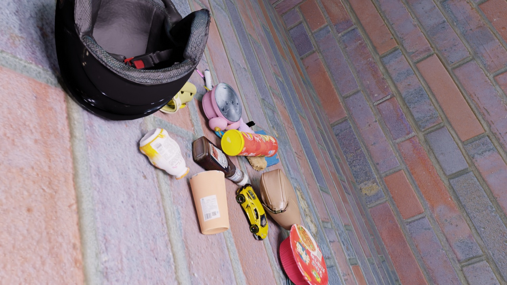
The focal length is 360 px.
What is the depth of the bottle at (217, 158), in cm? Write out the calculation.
Opposite edges: (192, 142), (244, 185)
Physical size across the line of sight ≈ 17.4 cm
Apparent size = √((244 − 192)² + (185 − 142)²) = 67 px
Depth = focal length × physical size ÷ apparent size = 360 × 17.4 ÷ 67 = 93.5 cm
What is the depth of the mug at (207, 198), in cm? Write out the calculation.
Opposite edges: (205, 171), (216, 233)
Physical size across the line of sight ≈ 13.6 cm
Apparent size = √((216 − 205)² + (233 − 171)²) = 63 px
Depth = focal length × physical size ÷ apparent size = 360 × 13.6 ÷ 63 = 77.7 cm
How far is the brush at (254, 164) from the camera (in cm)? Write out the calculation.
Opposite edges: (214, 132), (266, 165)
Physical size across the line of sight ≈ 19.0 cm
Apparent size = √((266 − 214)² + (165 − 132)²) = 62 px
Depth = focal length × physical size ÷ apparent size = 360 × 19.0 ÷ 62 = 110.3 cm
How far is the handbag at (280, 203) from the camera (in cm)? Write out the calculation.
Opposite edges: (271, 170), (288, 230)
Physical size across the line of sight ≈ 18.5 cm
Apparent size = √((288 − 271)² + (230 − 170)²) = 62 px
Depth = focal length × physical size ÷ apparent size = 360 × 18.5 ÷ 62 = 107.4 cm
